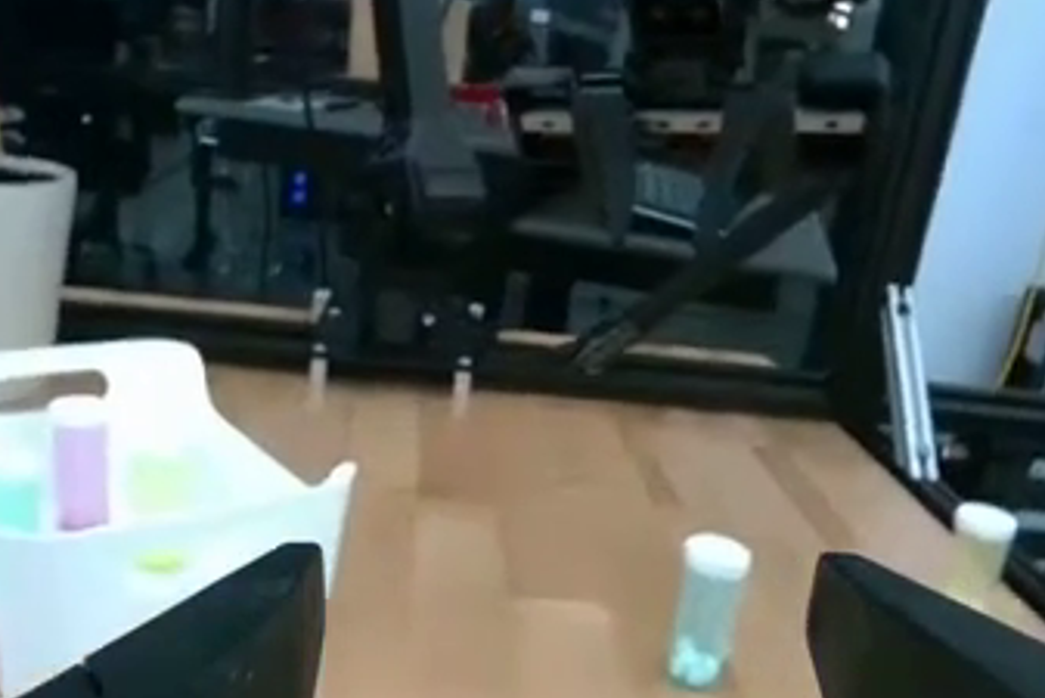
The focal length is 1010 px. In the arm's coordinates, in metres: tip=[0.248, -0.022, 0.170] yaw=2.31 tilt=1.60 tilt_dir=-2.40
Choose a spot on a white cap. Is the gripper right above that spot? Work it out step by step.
White cap: pixel (711, 553)
Spot straight below the gripper: below the picture
Offset right in the picture: about 0.098 m
Offset up in the picture: about 0.274 m
Picture right, in the arm's axes = (cos(yaw), sin(yaw)) = (cos(2.31), sin(2.31)) = (-0.674, 0.739)
Picture up, in the arm's axes = (-sin(yaw), cos(yaw)) = (-0.739, -0.674)
Move = offset right * picture right + offset up * picture up = 0.098 * (-0.674, 0.739) + 0.274 * (-0.739, -0.674) = (-0.269, -0.112) m
New position = tip + move = (0.248, -0.022) + (-0.269, -0.112) = (-0.021, -0.134) m
Length of the move = sqrt((-0.269)^2 + (-0.112)^2) = 0.291 m
Lined up (within 0.02 m)? 0.291 >= 0.02, so no
